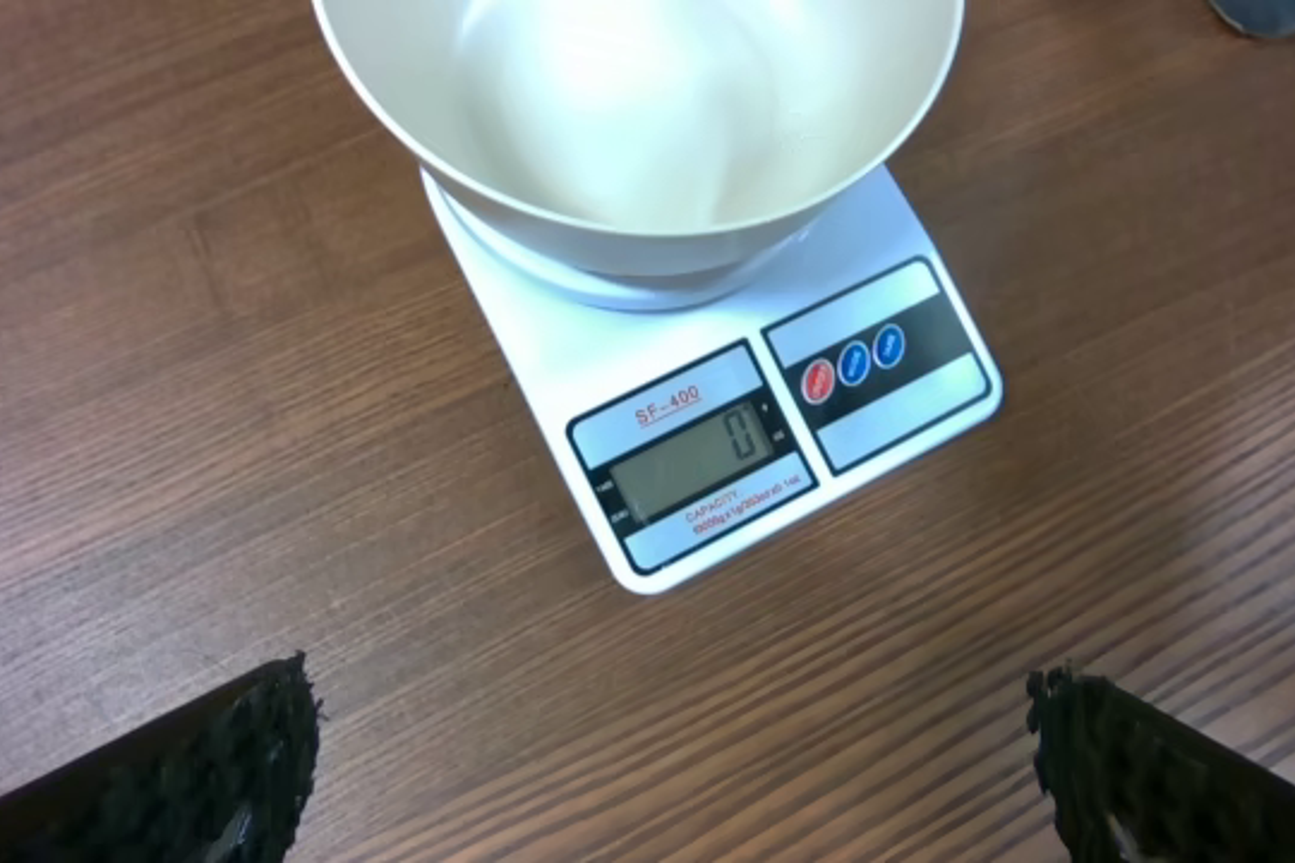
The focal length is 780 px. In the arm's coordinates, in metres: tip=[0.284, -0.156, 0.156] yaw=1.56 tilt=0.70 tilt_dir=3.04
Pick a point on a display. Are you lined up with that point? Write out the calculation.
Display: pixel (718, 447)
Spot straight below the gripper: (649, 652)
Gap right in the picture ≈ 0.020 m
Gap up in the picture ≈ 0.066 m
Picture right, in the arm's axes = (cos(yaw), sin(yaw)) = (cos(1.56), sin(1.56)) = (0.011, 1.000)
Picture up, in the arm's axes = (-sin(yaw), cos(yaw)) = (-1.000, 0.011)
Move = gap right × picture right + gap up × picture up = 0.020 × (0.011, 1.000) + 0.066 × (-1.000, 0.011) = (-0.066, 0.021) m
Goal = tip + move = (0.284, -0.156) + (-0.066, 0.021) = (0.218, -0.135) m
Length of the move = √((-0.066)² + 0.021²) = 0.069 m
Lined up (within 0.02 m)? 0.069 ≥ 0.02, so no
